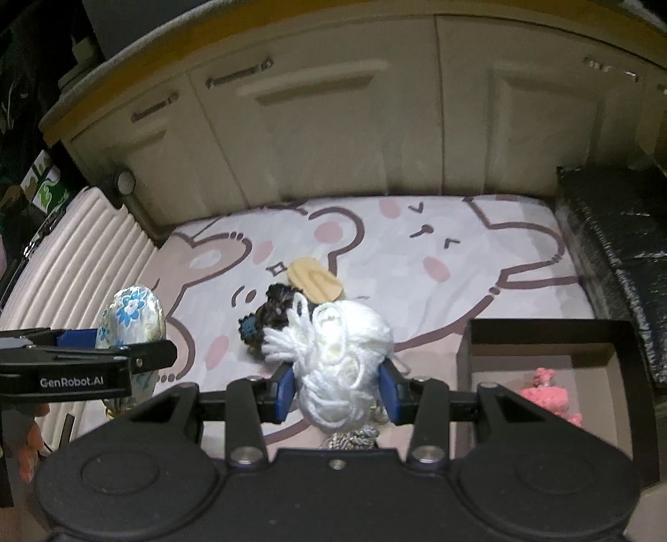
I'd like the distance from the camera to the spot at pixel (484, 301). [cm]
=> It's roughly 34.3 centimetres from the lens.
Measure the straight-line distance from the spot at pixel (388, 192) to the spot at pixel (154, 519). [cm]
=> Estimated: 51.1 centimetres.
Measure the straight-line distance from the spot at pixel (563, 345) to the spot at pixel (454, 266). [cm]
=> It comes to 17.5 centimetres.
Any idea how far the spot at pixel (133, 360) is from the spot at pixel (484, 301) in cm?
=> Just about 35.2 centimetres.
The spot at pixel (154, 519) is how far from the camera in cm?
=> 3.2 centimetres, roughly.
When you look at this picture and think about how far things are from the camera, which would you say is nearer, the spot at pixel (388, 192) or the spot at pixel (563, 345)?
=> The nearer one is the spot at pixel (563, 345).
